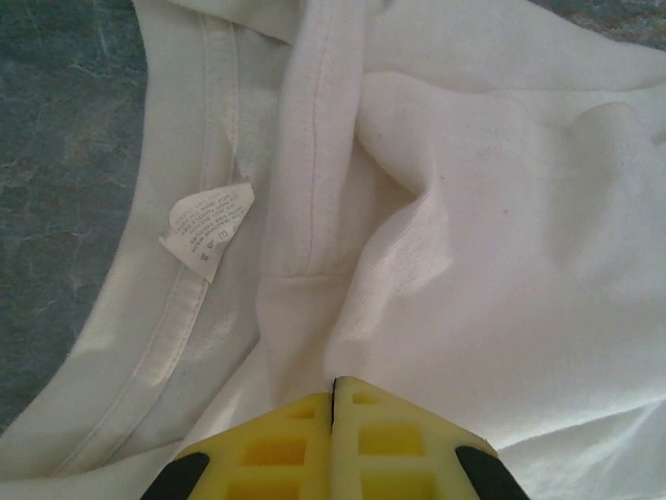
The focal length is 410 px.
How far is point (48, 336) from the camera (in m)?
0.125
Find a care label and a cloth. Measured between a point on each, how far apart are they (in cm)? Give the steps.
Care label: pixel (204, 221), depth ≈ 12.8 cm
Cloth: pixel (454, 224), depth ≈ 13.9 cm
Difference in the image plane ≈ 8.2 cm
Depth difference = 13.9 - 12.8 = 1.1 cm
Total distance = sqrt(difference in the image plane^2 + depth difference^2) = sqrt(8.2^2 + 1.1^2) = 8.3 cm
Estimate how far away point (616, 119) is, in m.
0.153
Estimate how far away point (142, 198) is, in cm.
13.0
